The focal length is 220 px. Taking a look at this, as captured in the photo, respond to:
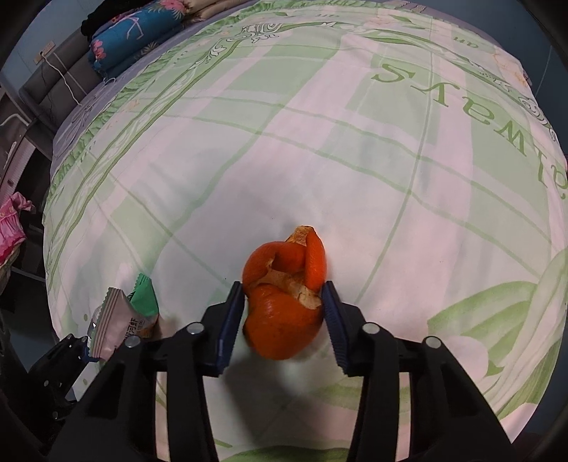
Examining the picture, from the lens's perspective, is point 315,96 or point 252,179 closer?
point 252,179

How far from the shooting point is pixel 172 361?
0.183ft

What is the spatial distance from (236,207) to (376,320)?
0.420 ft

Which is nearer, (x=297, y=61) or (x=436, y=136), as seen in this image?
(x=436, y=136)

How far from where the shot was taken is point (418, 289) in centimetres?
11.5

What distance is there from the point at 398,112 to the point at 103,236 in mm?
353

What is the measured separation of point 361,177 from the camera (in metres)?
0.15

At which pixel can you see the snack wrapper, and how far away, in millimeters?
(120, 320), 100 millimeters

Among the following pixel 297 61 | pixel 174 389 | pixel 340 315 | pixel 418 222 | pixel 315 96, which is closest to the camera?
pixel 174 389

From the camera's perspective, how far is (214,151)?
0.20 m

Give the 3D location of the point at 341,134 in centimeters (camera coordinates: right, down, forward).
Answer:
(5.1, -8.5, 17.5)

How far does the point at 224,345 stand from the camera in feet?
0.23

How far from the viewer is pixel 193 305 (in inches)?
5.51

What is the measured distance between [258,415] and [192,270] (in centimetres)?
11.4

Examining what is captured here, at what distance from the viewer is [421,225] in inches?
5.13

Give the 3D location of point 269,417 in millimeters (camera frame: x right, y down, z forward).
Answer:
(-9, 117, 100)

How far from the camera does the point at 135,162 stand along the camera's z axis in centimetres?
23.9

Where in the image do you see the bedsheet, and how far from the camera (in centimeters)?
(355, 149), 16.6 centimeters

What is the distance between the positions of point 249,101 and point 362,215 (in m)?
0.19

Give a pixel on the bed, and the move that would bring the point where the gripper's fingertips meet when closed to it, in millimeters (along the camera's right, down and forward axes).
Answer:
(248, 160), offset (-33, -99, 57)
